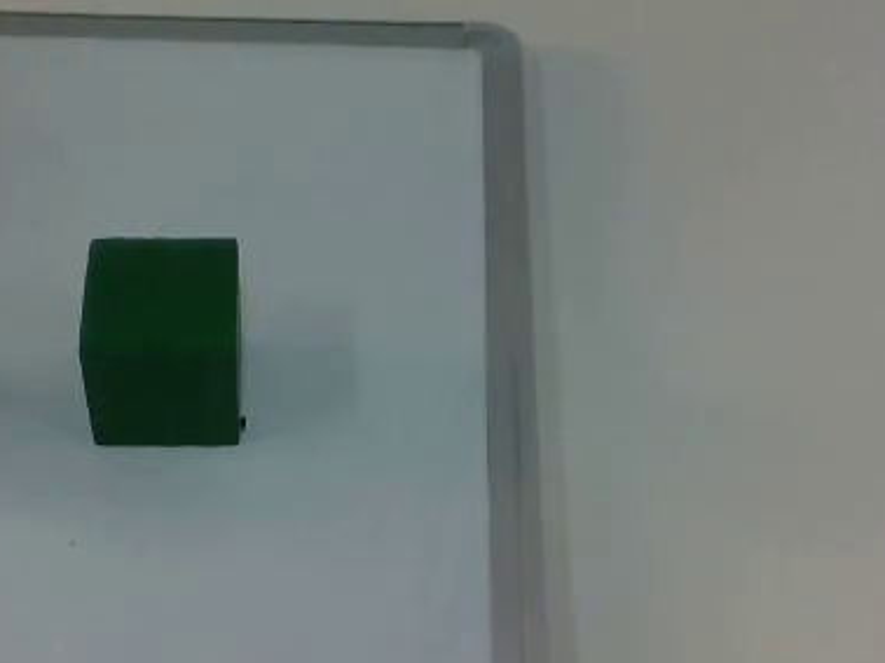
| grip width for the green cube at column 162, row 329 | 48 millimeters |
